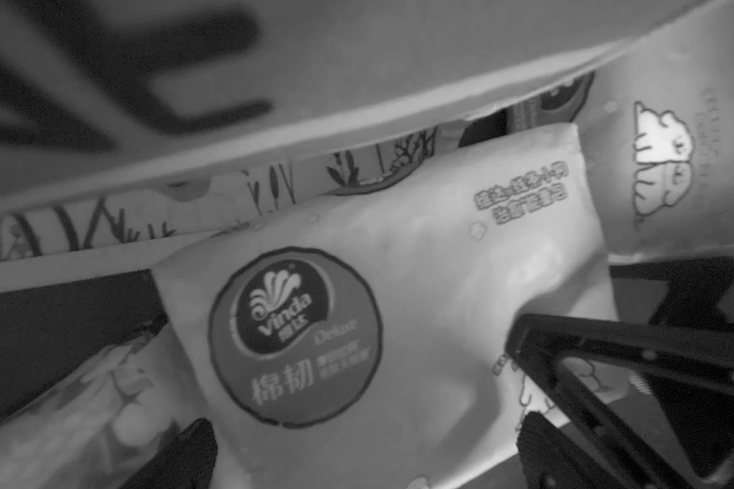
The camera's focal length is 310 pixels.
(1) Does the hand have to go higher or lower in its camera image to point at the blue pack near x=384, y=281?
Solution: up
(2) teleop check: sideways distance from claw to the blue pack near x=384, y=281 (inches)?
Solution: right 0.2 in
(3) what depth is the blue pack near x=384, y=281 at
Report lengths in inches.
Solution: 3.7 in
